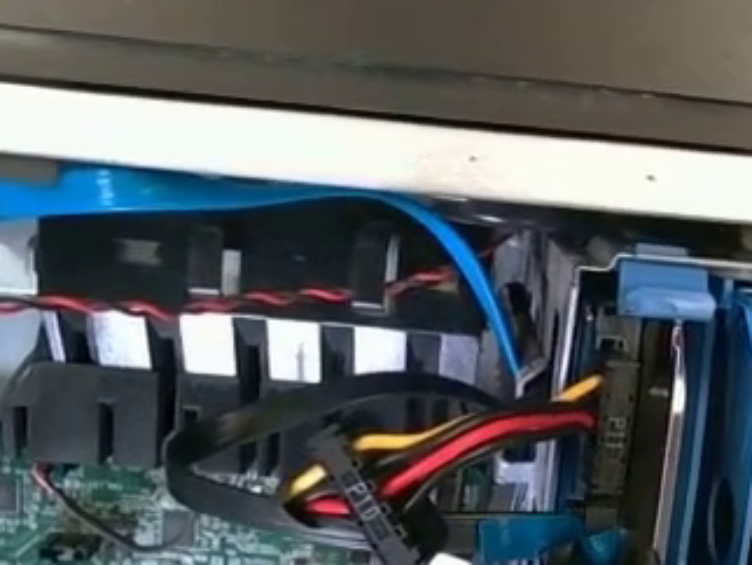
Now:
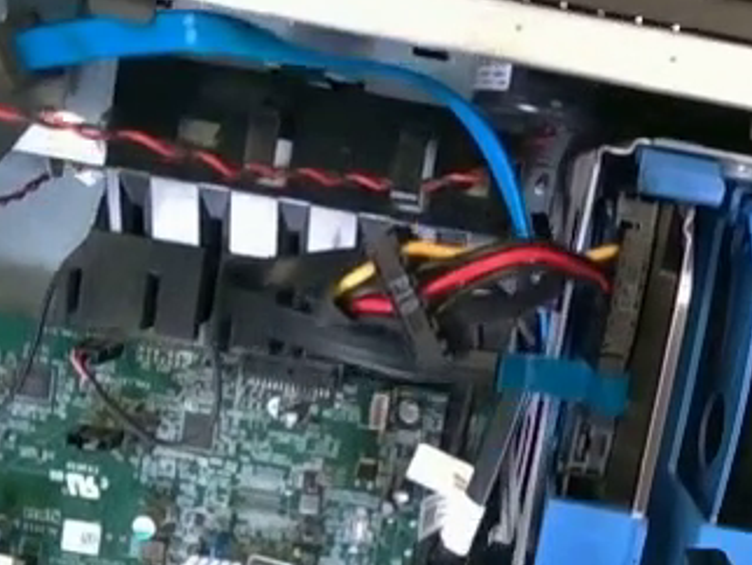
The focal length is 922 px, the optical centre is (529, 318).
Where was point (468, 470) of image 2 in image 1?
out of view
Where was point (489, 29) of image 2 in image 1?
[440, 163]
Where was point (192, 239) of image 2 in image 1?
[143, 362]
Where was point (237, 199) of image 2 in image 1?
[186, 319]
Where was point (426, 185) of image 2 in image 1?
[390, 289]
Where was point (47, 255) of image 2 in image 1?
out of view
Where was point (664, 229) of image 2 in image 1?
[650, 341]
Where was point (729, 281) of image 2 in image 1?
[727, 362]
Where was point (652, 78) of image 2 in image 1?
[630, 200]
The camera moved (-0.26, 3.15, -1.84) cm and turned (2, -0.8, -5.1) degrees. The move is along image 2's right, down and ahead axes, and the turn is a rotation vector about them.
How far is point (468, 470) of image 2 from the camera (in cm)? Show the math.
Same point in image 1: out of view, so can't triangulate
Estimated depth ≈ 27.2 cm
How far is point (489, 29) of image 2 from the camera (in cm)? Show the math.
Same point in image 1: (440, 163)
Lens distortion: small
With the camera's turn undone = (440, 163) rotated by (-2, 0.8, 5.1) degrees = (466, 189)
Parallax in y = 189 - 29 = 160 px
Pixels from centre = 189 - 318 = -129 px
Depth = (focal length · move down - pixels from centre · move ahead) / parallax = (922 · 3.15 - (-129) · (-1.84)) / 160 = (2904.3 - 237.36) / 160 = 2666.94 / 160 = 16.7 cm
